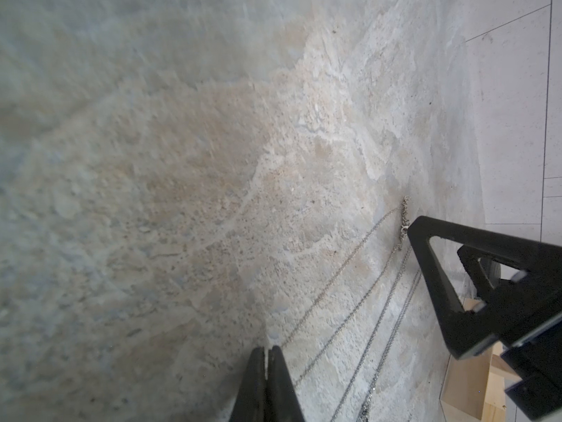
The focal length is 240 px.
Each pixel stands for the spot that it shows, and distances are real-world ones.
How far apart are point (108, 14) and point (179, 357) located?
0.312 ft

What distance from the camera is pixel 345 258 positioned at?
139 millimetres

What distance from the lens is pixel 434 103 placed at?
0.24m

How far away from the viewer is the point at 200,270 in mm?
79

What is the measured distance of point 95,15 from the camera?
0.198 ft

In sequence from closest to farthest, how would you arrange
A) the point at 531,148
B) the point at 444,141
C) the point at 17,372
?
the point at 17,372 → the point at 444,141 → the point at 531,148

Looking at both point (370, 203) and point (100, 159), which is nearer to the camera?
point (100, 159)

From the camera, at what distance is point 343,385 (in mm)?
138

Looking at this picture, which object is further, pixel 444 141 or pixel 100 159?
pixel 444 141

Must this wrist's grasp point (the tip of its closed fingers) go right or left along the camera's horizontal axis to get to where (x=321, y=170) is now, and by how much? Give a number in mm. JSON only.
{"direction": "right", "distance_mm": 27}

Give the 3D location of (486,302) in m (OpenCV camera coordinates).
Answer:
(0.120, 0.051, 0.144)

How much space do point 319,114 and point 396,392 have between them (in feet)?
0.69

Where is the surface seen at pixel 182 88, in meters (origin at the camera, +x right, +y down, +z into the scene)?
(-0.032, -0.037, 0.075)

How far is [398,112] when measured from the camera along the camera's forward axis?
0.18 meters

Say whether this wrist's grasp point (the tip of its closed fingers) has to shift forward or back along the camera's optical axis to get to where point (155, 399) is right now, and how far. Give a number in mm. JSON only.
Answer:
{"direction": "back", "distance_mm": 25}

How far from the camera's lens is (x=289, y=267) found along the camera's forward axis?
0.11m

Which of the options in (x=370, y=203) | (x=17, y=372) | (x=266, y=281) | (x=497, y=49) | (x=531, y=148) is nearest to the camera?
(x=17, y=372)

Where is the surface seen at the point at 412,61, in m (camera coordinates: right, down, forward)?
(0.105, -0.111, 0.201)

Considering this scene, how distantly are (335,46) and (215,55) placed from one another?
76 mm

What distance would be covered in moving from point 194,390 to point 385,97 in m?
0.19

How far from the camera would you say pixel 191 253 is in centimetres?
7.7

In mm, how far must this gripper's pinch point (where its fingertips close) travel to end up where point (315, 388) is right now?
49

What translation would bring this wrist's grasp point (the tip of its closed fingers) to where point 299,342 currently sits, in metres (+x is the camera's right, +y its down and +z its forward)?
(0.015, 0.005, 0.020)

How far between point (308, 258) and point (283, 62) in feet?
0.28

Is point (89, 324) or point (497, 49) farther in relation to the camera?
point (497, 49)

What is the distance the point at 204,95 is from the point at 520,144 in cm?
52.5

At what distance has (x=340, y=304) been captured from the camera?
13.7cm
